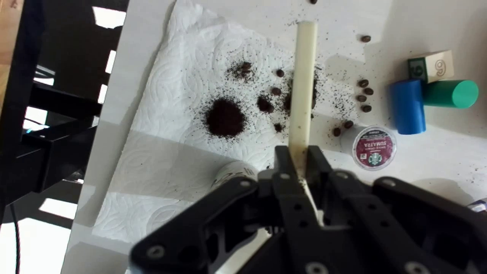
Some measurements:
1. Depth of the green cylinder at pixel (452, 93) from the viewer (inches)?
11.0 inches
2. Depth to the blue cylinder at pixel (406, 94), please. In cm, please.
31.1 centimetres
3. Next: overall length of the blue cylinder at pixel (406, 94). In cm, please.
6.1 centimetres
